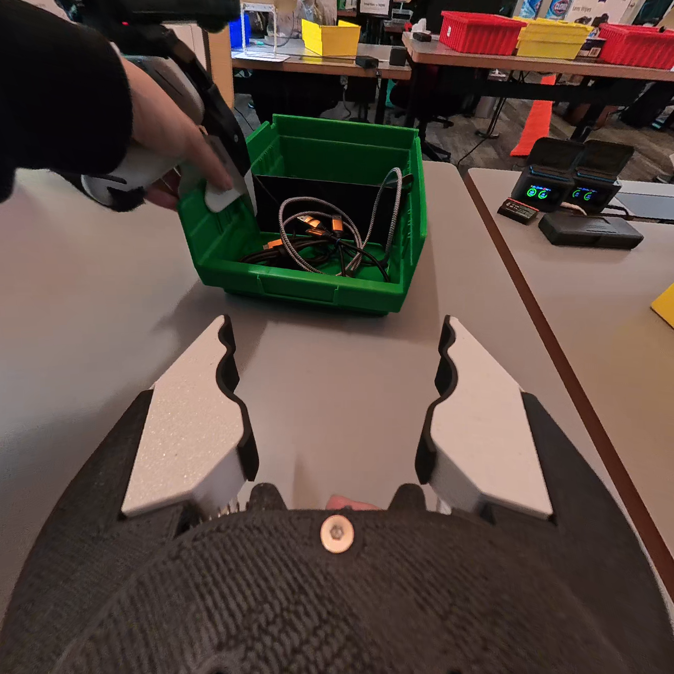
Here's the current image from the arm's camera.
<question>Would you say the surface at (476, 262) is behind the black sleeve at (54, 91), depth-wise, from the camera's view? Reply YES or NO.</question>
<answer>YES</answer>
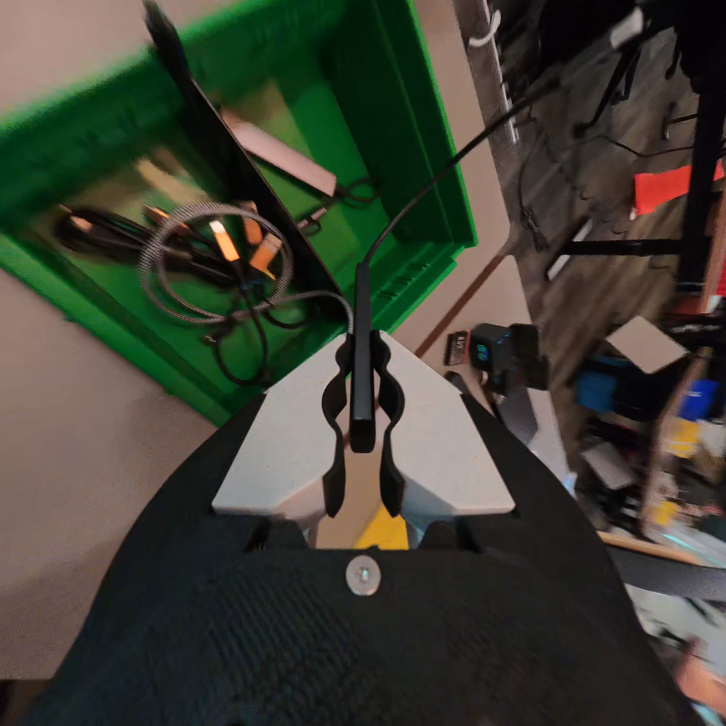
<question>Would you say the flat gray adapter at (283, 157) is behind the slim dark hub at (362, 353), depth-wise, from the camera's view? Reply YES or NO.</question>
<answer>YES</answer>
